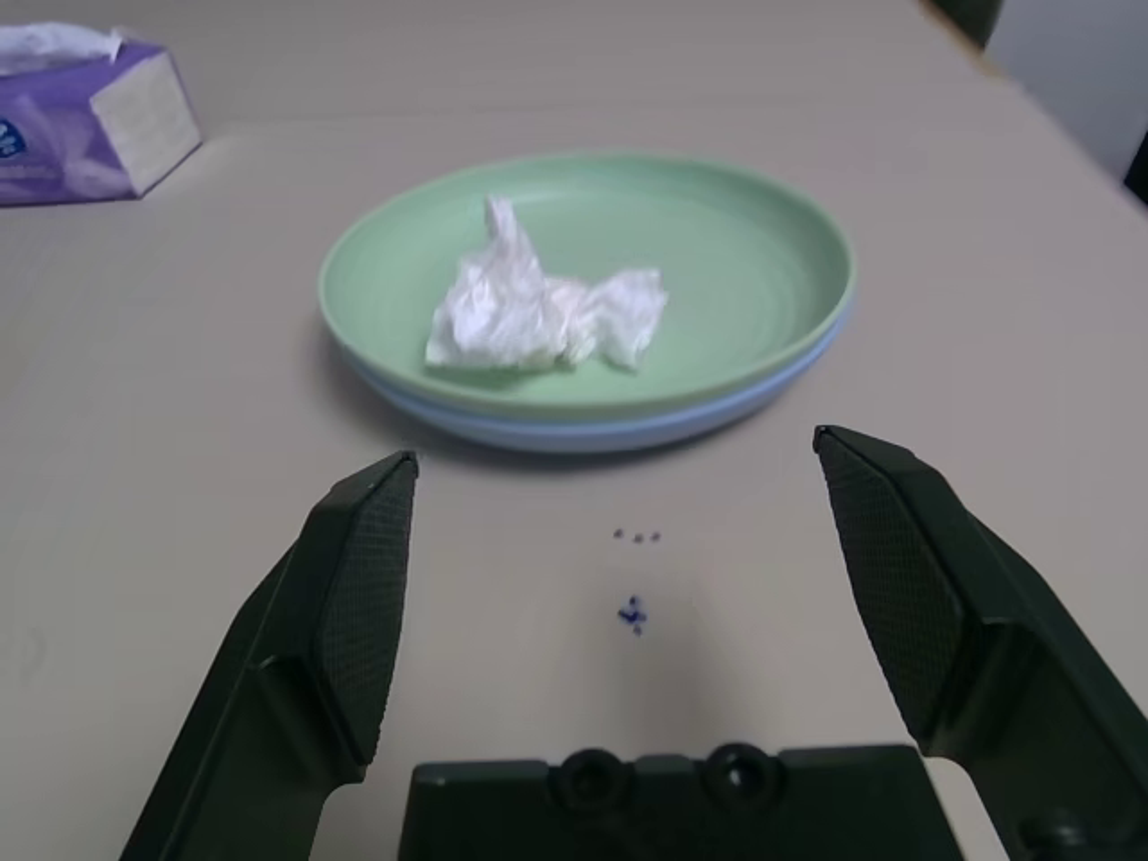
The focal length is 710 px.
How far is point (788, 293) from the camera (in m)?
0.281
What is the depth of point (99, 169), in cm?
41.2
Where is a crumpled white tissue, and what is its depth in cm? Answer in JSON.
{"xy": [540, 311], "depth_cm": 23.8}
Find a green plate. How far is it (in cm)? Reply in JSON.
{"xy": [718, 252], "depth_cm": 30.8}
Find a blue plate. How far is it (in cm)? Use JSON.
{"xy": [592, 433], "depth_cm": 21.2}
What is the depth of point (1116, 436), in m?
0.223
